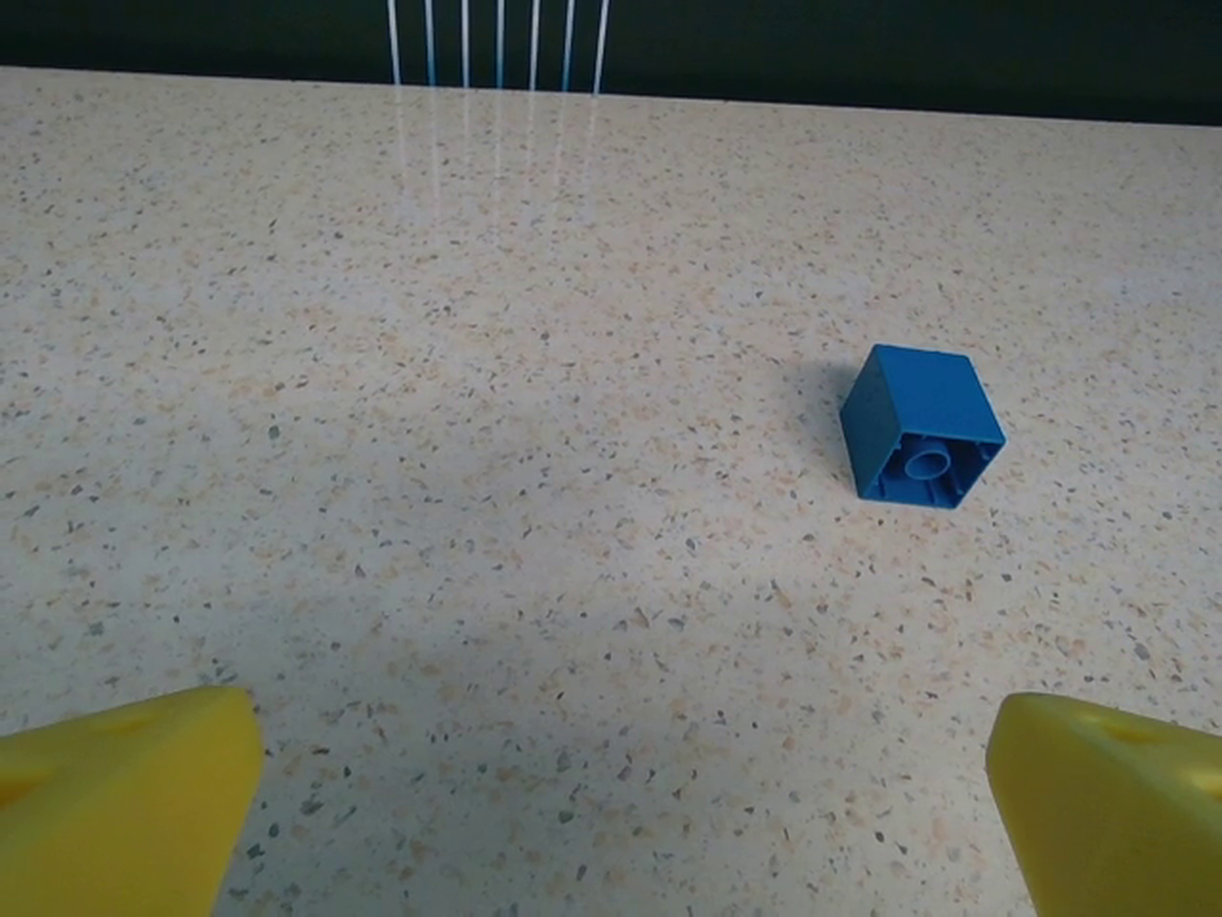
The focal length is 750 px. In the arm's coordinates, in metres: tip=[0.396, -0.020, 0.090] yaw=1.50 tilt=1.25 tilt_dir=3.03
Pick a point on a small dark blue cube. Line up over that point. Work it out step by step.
Small dark blue cube: pixel (923, 430)
Going straight down, the gripper lands at: (567, 896)
Offset right in the image ~ 0.090 m
Offset up in the image ~ 0.113 m
Image right, in the arm's axes = (cos(yaw), sin(yaw)) = (cos(1.50), sin(1.50)) = (0.071, 0.997)
Image up, in the arm's axes = (-sin(yaw), cos(yaw)) = (-0.997, 0.071)
Move = offset right * image right + offset up * image up = 0.090 * (0.071, 0.997) + 0.113 * (-0.997, 0.071) = (-0.106, 0.098) m
New position = tip + move = (0.396, -0.020) + (-0.106, 0.098) = (0.290, 0.078) m
Length of the move = sqrt((-0.106)**2 + 0.098**2) = 0.144 m
Lined up before moving (within 0.02 m)? 0.144 >= 0.02, so no
